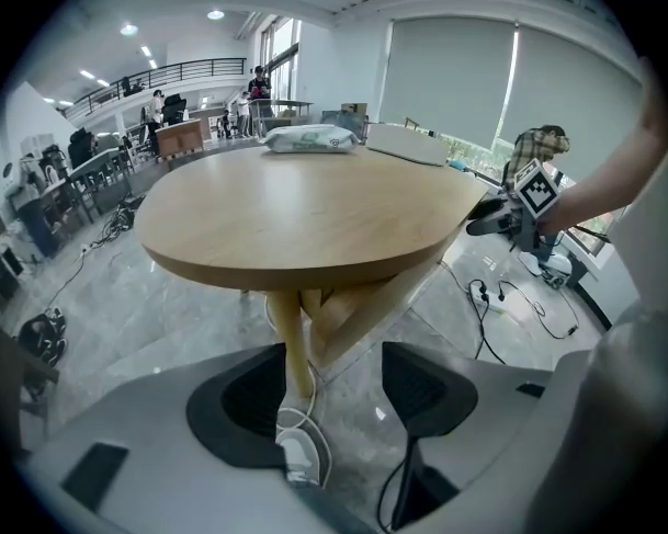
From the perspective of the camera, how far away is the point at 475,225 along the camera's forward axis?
0.252m

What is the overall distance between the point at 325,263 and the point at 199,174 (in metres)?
0.247

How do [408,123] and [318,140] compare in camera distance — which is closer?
[318,140]

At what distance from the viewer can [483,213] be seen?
0.288m

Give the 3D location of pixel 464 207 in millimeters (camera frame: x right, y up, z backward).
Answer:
(154, 70, -160)

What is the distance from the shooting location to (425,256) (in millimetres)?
93

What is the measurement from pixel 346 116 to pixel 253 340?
2.764m

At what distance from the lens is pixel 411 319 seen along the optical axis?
1.860 feet

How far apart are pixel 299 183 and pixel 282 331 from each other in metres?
0.173

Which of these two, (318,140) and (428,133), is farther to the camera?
(428,133)

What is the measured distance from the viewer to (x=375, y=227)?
0.327ft

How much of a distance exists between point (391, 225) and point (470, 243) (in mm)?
1377

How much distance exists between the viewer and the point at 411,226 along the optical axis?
0.347 feet

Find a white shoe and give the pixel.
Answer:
(301, 455)

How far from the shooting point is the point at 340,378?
41.4cm

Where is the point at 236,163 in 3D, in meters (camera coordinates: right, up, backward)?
(-0.154, 0.163, -0.215)

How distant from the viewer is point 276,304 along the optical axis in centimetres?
16.4

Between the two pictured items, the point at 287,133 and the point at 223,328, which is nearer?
the point at 287,133
